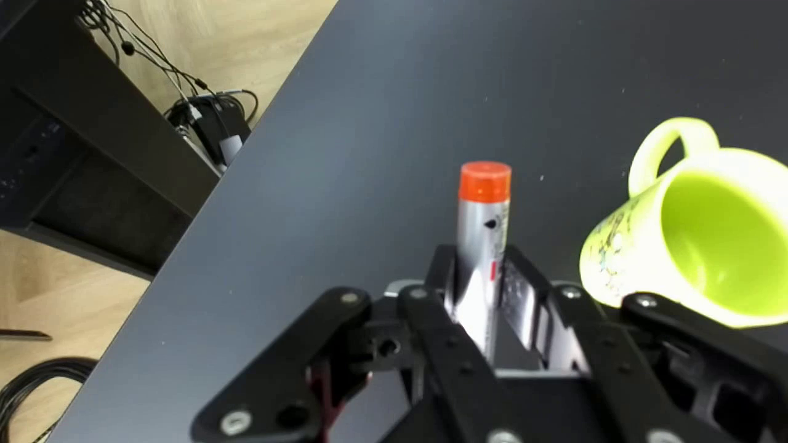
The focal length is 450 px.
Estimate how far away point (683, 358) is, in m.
0.104
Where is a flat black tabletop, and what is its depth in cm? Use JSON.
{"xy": [308, 215], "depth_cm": 31.8}
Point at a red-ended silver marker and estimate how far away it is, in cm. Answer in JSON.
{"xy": [482, 258], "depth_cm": 15.2}
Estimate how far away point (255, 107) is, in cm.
120.7
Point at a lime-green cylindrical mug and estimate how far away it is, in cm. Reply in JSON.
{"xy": [653, 245], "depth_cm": 20.3}
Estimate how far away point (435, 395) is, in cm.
8.9
